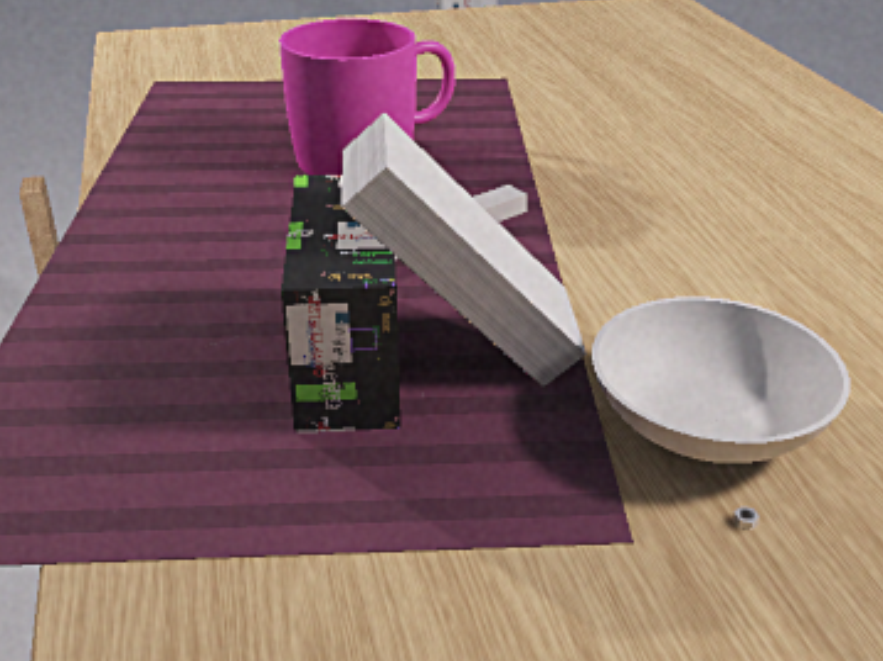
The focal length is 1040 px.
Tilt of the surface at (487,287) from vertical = 0°
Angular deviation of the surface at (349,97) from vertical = 1°
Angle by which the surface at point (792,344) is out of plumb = 26°
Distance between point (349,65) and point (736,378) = 347 mm
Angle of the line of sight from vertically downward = 57°
